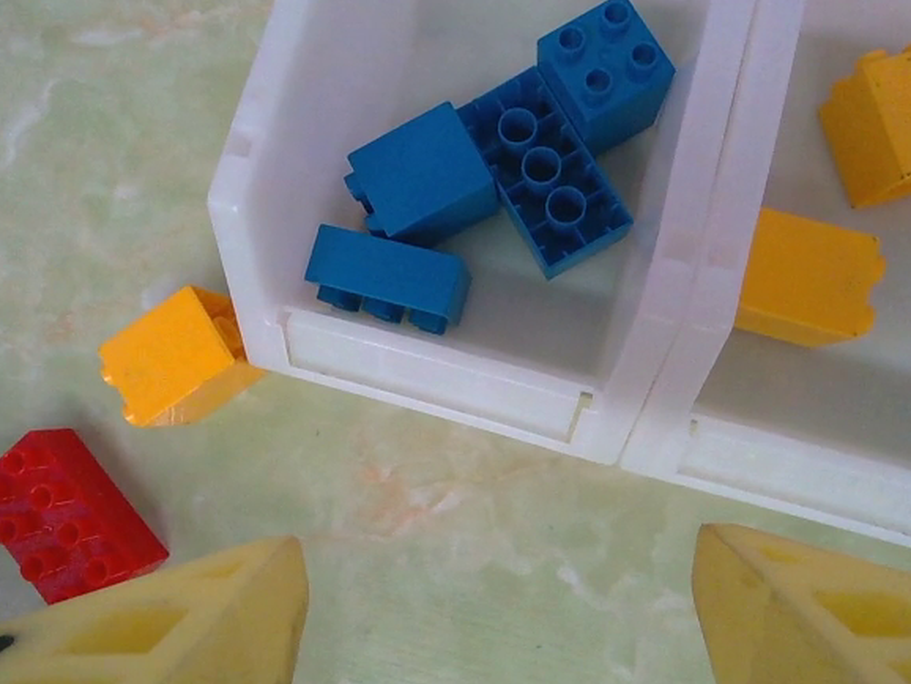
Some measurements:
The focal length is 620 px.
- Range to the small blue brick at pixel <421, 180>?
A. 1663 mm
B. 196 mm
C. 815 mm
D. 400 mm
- B
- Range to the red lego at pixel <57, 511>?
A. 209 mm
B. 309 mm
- A
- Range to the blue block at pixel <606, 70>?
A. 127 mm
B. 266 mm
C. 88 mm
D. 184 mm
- D
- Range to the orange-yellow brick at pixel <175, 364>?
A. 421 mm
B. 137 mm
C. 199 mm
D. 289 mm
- C
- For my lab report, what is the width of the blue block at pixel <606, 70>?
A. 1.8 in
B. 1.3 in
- B
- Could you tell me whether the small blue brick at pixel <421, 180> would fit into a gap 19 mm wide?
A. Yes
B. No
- B
